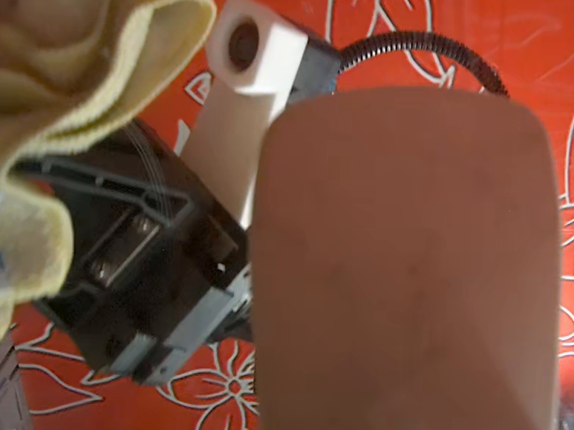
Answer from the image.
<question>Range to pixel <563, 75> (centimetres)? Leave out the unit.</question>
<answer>61.0</answer>
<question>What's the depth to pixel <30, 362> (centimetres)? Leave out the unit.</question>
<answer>78.6</answer>
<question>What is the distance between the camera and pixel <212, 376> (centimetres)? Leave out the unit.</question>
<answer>79.8</answer>
